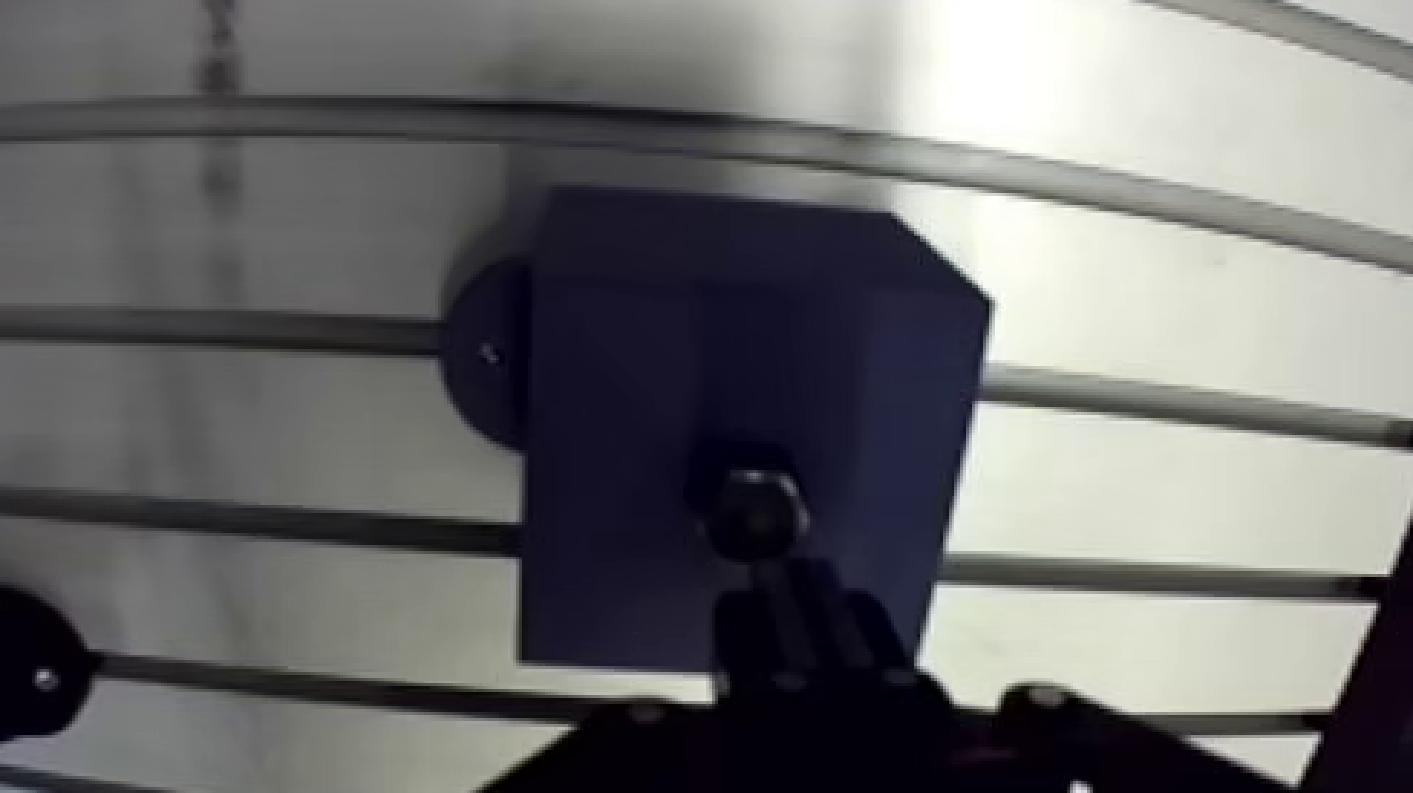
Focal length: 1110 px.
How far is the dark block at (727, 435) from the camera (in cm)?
18.5
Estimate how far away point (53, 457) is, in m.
0.260
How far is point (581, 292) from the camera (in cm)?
16.9
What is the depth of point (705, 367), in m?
0.174
